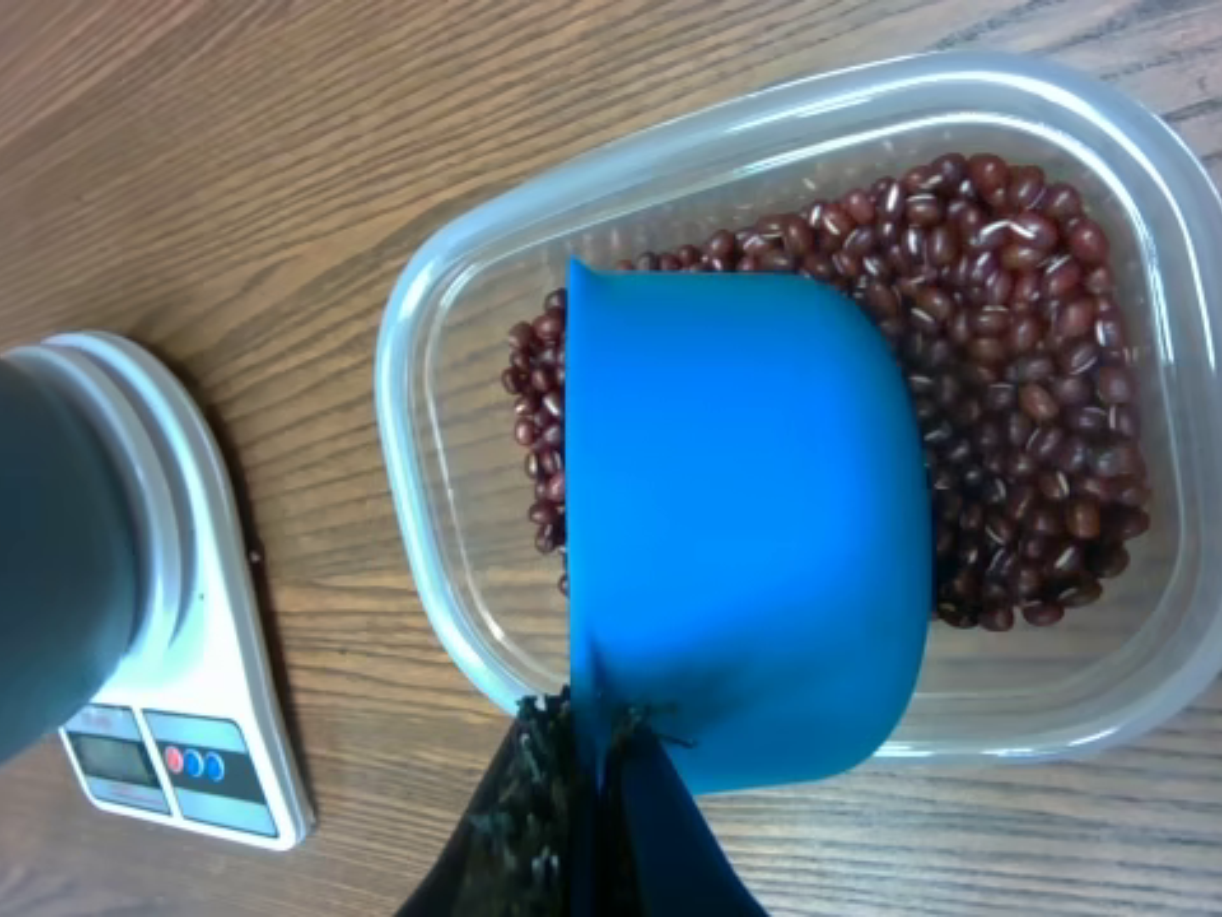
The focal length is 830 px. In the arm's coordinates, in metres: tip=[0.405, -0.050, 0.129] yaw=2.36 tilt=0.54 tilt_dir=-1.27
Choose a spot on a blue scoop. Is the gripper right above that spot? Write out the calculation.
Blue scoop: pixel (749, 561)
Spot straight below the gripper: (649, 710)
Offset right in the image ≈ 0.009 m
Offset up in the image ≈ 0.018 m
Image right, in the arm's axes = (cos(yaw), sin(yaw)) = (cos(2.36), sin(2.36)) = (-0.710, 0.704)
Image up, in the arm's axes = (-sin(yaw), cos(yaw)) = (-0.704, -0.710)
Move = offset right · image right + offset up · image up = 0.009 · (-0.710, 0.704) + 0.018 · (-0.704, -0.710) = (-0.019, -0.006) m
New position = tip + move = (0.405, -0.050) + (-0.019, -0.006) = (0.386, -0.056) m
Distance to move = √((-0.019)² + (-0.006)²) = 0.01992 m
Lined up (within 0.02 m)? 0.01992 < 0.02, so yes
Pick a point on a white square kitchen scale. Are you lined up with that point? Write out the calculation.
White square kitchen scale: pixel (179, 737)
Spot straight below the gripper: (649, 710)
Offset right in the image ≈ -0.270 m
Offset up in the image ≈ -0.133 m
Image right, in the arm's axes = (cos(yaw), sin(yaw)) = (cos(2.36), sin(2.36)) = (-0.710, 0.704)
Image up, in the arm's axes = (-sin(yaw), cos(yaw)) = (-0.704, -0.710)
Move = offset right · image right + offset up · image up = -0.270 · (-0.710, 0.704) + (-0.133) · (-0.704, -0.710) = (0.285, -0.096) m
New position = tip + move = (0.405, -0.050) + (0.285, -0.096) = (0.690, -0.146) m
Distance to move = √(0.285² + (-0.096)²) = 0.301 m
Lined up (within 0.02 m)? 0.301 ≥ 0.02, so no
